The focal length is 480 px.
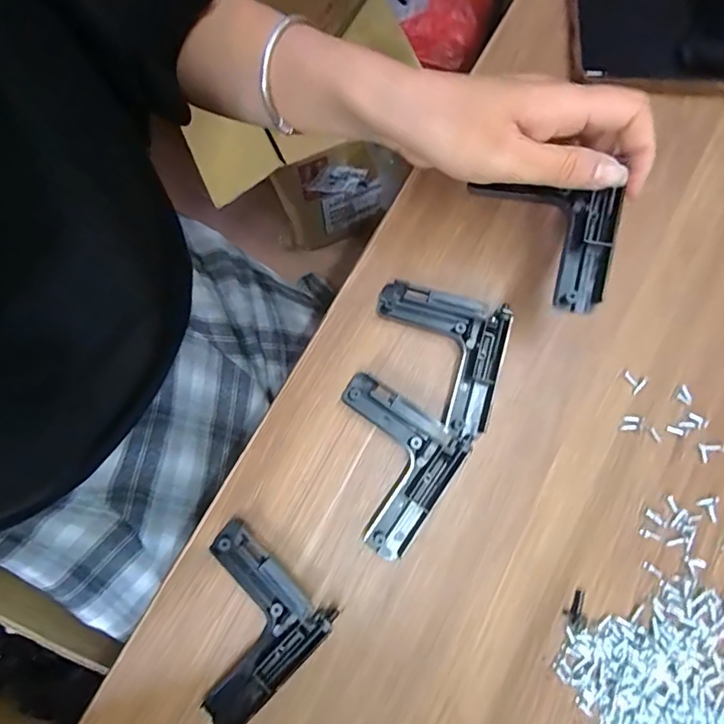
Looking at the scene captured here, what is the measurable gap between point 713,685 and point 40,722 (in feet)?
2.748

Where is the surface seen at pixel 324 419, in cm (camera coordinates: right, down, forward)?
(-2.1, 3.3, 27.0)

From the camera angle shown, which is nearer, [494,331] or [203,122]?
[494,331]

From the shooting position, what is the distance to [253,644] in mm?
244

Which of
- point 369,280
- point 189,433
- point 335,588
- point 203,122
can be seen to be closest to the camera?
point 335,588

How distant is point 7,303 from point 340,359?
160mm

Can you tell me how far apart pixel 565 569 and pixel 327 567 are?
129 mm

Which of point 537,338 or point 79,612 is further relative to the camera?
point 79,612

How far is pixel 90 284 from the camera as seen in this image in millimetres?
230

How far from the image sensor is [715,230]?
0.294 meters

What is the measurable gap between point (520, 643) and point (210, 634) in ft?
0.530

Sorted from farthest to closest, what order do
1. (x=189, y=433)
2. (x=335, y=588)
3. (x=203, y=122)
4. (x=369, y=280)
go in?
(x=203, y=122)
(x=189, y=433)
(x=369, y=280)
(x=335, y=588)

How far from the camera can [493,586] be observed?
0.256 meters

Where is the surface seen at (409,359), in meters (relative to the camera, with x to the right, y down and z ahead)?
(0.028, -0.002, 0.278)

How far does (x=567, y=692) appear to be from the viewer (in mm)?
247

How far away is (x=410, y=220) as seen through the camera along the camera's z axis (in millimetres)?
288

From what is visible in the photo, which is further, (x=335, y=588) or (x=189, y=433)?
(x=189, y=433)

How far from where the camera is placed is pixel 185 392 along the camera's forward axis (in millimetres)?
401

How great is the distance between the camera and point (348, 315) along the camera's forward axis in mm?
282

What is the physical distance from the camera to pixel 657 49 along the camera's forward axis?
305 millimetres

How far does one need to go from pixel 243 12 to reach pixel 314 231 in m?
0.702

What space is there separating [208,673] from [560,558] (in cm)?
19.5

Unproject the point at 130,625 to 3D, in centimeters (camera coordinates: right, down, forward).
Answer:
(-21.8, 24.9, 45.1)
